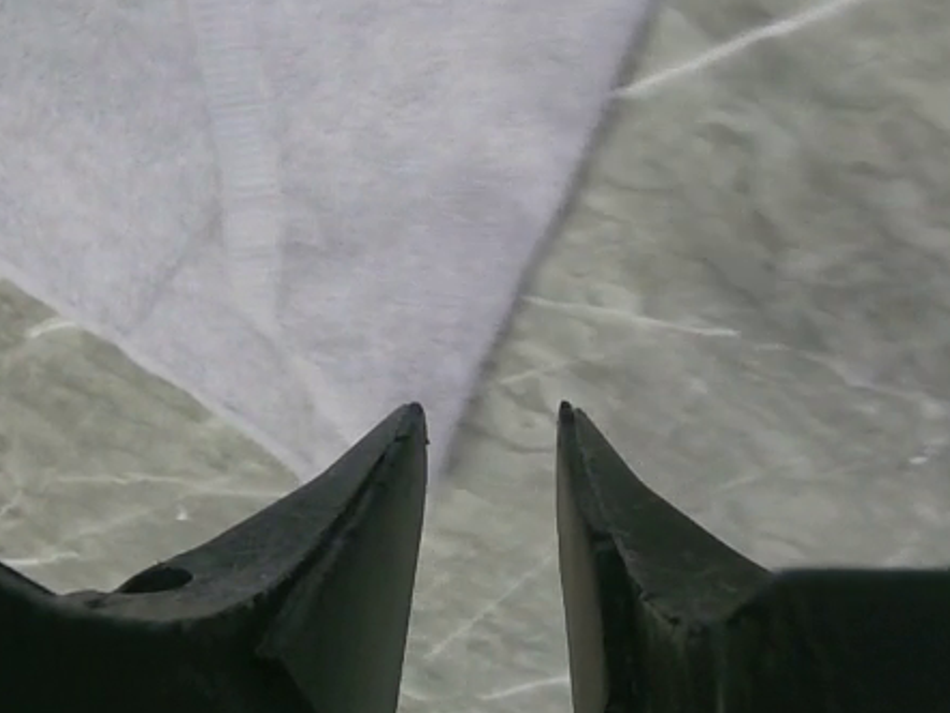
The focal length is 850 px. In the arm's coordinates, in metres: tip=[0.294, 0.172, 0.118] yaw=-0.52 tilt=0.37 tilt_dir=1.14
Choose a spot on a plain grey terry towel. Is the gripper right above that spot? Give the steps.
Plain grey terry towel: at (250, 80)
Spot straight below the gripper: (515, 205)
Gap right in the picture ≈ -0.071 m
Gap up in the picture ≈ 0.035 m
Picture right, in the arm's axes = (cos(yaw), sin(yaw)) = (cos(-0.52), sin(-0.52)) = (0.868, -0.497)
Picture up, in the arm's axes = (-sin(yaw), cos(yaw)) = (0.497, 0.868)
Move = gap right × picture right + gap up × picture up = -0.071 × (0.868, -0.497) + 0.035 × (0.497, 0.868) = (-0.044, 0.066) m
Target = tip + move = (0.294, 0.172) + (-0.044, 0.066) = (0.250, 0.238) m
Distance to move = √((-0.044)² + 0.066²) = 0.079 m
Lined up (within 0.02 m)? 0.079 ≥ 0.02, so no
